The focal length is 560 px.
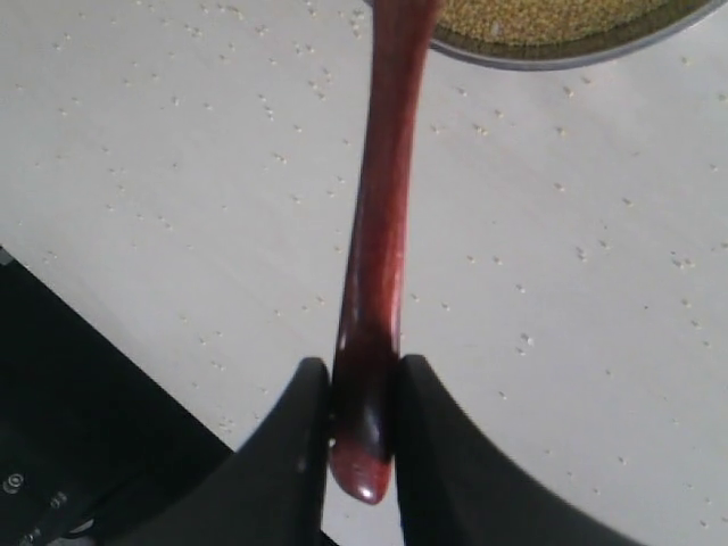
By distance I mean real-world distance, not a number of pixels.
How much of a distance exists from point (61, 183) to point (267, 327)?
129mm

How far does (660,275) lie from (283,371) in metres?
0.181

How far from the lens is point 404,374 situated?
10.7 centimetres

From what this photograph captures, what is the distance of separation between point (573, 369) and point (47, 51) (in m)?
0.285

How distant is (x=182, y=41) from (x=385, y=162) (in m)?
0.183

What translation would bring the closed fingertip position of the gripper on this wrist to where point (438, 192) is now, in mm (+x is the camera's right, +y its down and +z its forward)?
(33, -56, 120)

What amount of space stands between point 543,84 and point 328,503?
241mm

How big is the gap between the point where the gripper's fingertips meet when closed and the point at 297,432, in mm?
36

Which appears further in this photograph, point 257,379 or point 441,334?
point 257,379

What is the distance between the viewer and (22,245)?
0.312 metres

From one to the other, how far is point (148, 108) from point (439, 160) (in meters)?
0.139

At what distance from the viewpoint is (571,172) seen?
8.79 inches

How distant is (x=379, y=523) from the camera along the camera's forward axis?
30.6 centimetres

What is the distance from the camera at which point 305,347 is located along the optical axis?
284 millimetres

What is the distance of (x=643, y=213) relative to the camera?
0.726 feet

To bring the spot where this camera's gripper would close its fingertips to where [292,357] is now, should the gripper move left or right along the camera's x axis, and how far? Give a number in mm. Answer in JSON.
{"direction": "left", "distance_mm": 35}

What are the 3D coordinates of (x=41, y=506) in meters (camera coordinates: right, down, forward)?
(-0.179, 0.144, 0.317)

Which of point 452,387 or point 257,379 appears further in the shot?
point 257,379

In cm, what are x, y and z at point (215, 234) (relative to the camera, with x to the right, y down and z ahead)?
(-7.2, -0.7, 27.7)

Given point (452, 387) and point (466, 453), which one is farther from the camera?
point (452, 387)

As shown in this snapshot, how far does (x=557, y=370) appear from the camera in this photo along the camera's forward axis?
0.251 metres

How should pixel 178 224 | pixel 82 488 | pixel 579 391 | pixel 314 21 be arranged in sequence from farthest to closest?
1. pixel 82 488
2. pixel 178 224
3. pixel 579 391
4. pixel 314 21

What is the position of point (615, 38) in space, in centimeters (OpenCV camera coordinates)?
(7.0, -5.8, 15.7)

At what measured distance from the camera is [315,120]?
9.62 inches

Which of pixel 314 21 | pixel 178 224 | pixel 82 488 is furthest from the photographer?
pixel 82 488

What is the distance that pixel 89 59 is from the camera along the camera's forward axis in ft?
0.867

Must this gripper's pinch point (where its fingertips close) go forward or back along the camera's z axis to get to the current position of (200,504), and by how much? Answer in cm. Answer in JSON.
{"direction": "back", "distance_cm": 5.4}
